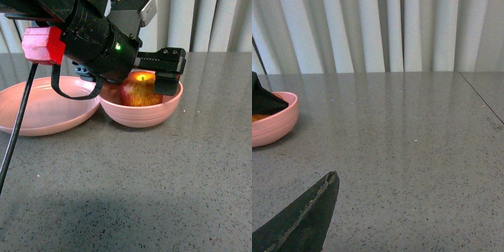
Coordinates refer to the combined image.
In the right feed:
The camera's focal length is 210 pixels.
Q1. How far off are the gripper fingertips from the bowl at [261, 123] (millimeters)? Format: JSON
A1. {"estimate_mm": 270}

